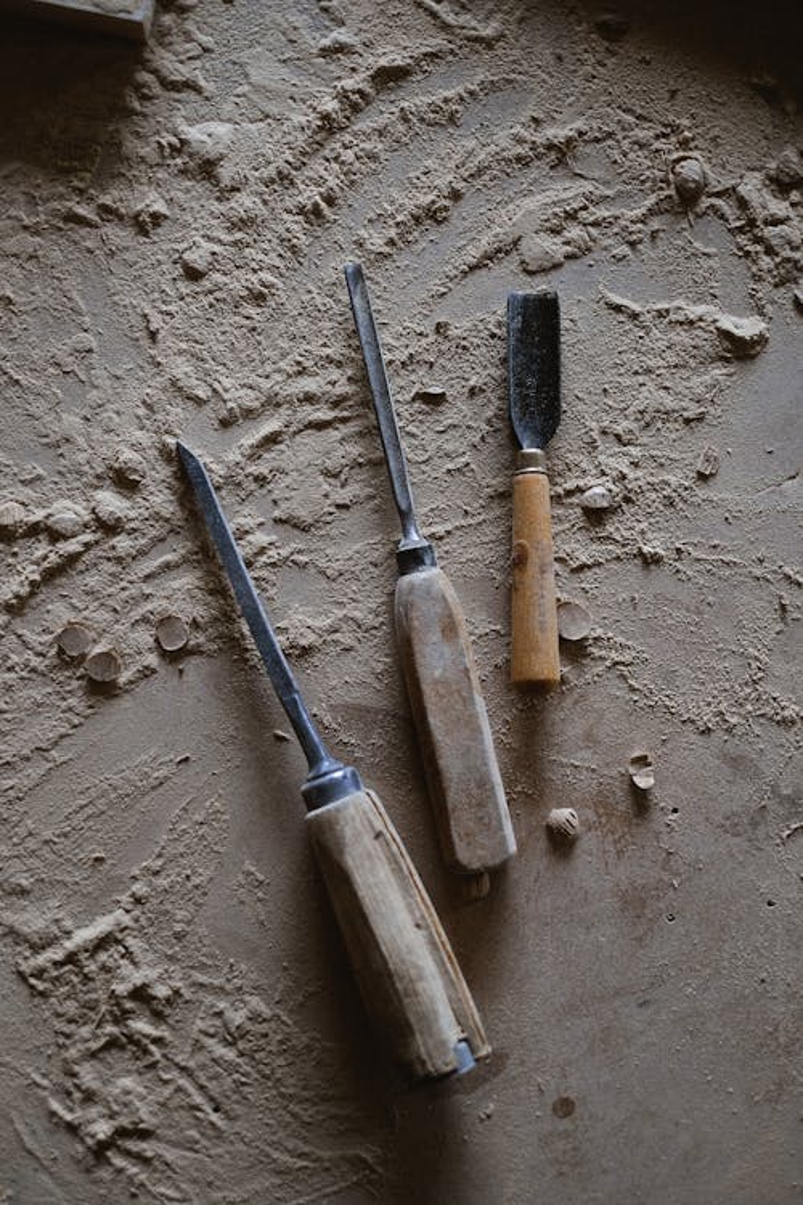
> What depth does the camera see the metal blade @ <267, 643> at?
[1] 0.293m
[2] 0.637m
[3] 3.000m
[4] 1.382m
2
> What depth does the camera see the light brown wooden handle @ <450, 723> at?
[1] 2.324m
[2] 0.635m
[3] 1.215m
2
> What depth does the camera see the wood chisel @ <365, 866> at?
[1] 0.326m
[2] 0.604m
2
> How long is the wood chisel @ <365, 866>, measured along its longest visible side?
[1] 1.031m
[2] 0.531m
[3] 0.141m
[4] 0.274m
4
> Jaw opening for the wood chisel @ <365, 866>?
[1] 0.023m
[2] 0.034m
2
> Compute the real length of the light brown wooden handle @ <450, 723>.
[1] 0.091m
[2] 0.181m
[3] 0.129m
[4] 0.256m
3
